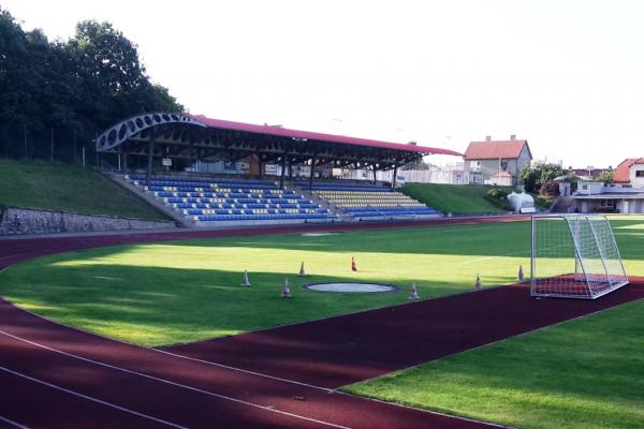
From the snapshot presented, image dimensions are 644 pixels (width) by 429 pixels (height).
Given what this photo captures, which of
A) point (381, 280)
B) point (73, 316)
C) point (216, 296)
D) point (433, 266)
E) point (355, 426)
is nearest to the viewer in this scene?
point (355, 426)

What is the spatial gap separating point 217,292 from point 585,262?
1511cm

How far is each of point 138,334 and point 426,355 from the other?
5.54m

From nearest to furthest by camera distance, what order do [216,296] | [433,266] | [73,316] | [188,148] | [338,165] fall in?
[73,316] → [216,296] → [433,266] → [188,148] → [338,165]

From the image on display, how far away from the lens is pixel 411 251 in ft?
103

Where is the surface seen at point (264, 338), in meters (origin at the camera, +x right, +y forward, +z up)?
(-1.09, 12.28, -2.35)

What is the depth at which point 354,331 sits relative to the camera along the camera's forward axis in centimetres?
1291

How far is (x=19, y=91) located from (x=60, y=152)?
5.99 m

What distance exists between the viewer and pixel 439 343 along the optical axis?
11.9 meters

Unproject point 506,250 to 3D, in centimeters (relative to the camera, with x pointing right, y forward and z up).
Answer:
(912, 3212, -178)

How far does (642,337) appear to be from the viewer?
1234 centimetres

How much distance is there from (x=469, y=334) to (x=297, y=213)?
45.2m

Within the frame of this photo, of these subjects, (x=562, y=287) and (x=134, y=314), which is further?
(x=562, y=287)

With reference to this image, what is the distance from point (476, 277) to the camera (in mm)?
21578

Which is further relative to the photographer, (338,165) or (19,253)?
(338,165)

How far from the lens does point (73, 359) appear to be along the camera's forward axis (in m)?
10.6

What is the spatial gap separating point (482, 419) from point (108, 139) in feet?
155

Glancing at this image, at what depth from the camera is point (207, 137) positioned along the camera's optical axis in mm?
57000

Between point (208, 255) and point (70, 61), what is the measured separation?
4112cm

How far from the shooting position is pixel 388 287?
19.0m

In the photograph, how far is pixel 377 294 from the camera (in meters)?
17.8

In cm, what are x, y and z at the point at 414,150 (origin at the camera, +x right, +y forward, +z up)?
(1027, 7175, 706)

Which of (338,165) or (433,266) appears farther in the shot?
(338,165)
